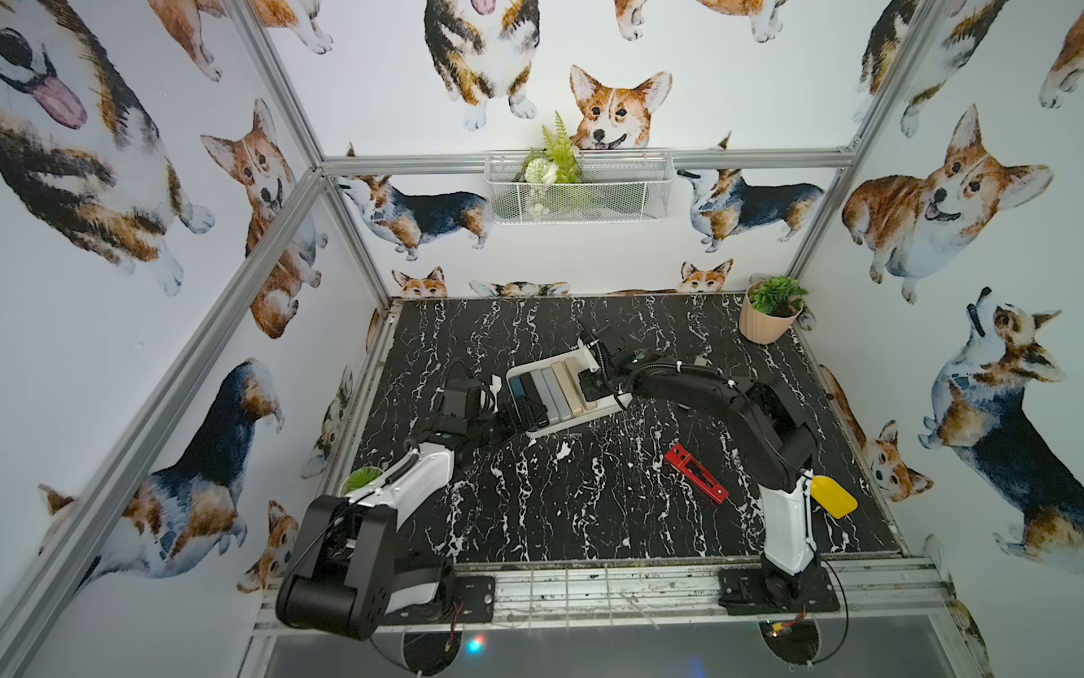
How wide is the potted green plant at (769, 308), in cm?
13.4
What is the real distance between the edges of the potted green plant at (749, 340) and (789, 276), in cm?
18.5
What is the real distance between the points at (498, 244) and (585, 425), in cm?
53.8
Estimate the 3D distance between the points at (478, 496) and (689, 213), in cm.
84.1
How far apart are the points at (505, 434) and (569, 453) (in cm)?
20.2
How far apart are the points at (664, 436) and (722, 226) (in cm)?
57.4
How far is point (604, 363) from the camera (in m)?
0.766
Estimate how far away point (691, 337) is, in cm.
115.0
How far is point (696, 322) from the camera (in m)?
1.181
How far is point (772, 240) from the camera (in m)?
1.149
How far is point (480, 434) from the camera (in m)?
0.753
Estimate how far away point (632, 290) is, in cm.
128.2
